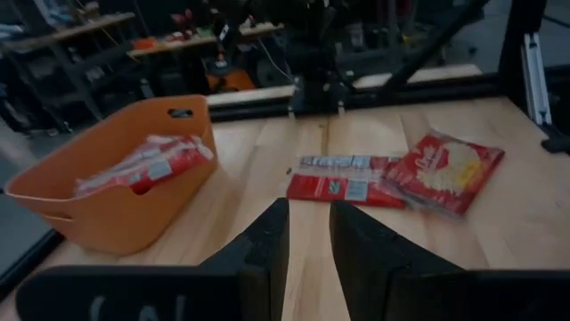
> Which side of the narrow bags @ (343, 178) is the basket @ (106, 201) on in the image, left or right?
left
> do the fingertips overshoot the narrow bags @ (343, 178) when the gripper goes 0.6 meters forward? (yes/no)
Yes
